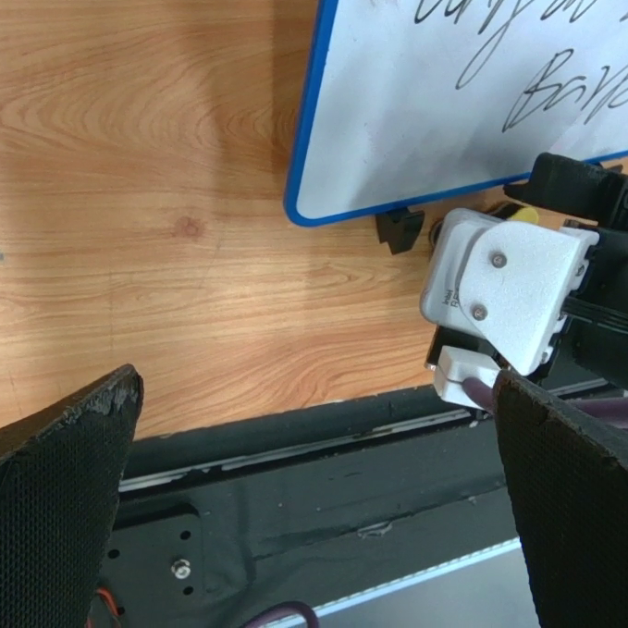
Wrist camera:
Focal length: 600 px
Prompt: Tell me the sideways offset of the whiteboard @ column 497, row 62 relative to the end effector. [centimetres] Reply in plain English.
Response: Measured sideways from the fingers, the position of the whiteboard @ column 497, row 62 is 8.0 cm to the right.

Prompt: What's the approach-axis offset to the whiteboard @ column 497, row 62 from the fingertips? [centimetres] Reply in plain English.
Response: The whiteboard @ column 497, row 62 lies ahead of the gripper tips, along the gripper axis, by 17.5 cm.

